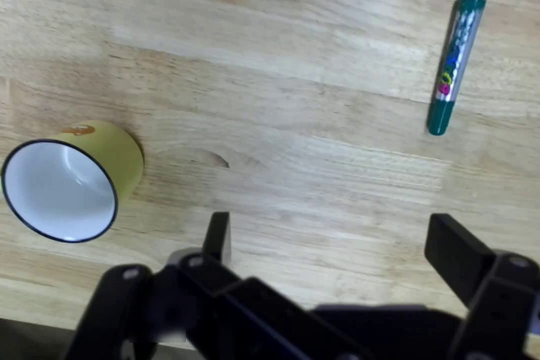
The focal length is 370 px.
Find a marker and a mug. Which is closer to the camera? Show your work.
Marker: pixel (461, 31), depth ≈ 30.3 cm
Mug: pixel (70, 174), depth ≈ 35.3 cm
Compare the depths: 30.3 < 35.3
Answer: marker
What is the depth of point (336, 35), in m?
0.32
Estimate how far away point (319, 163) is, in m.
0.38
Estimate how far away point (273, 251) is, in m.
0.42
